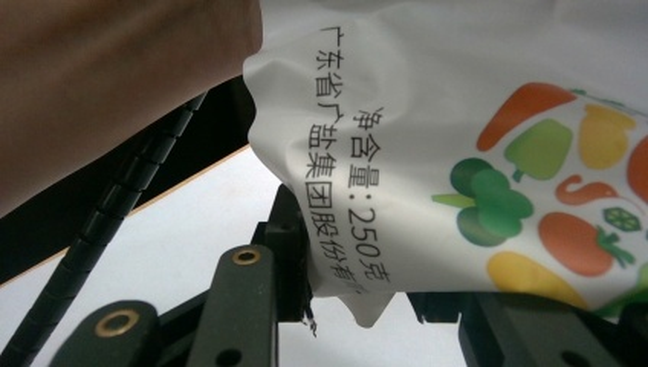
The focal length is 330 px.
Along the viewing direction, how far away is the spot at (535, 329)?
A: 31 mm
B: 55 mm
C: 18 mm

B

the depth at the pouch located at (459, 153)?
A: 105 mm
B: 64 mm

B

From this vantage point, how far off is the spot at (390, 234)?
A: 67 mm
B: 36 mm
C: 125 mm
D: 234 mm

A

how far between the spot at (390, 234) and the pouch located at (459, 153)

21 mm

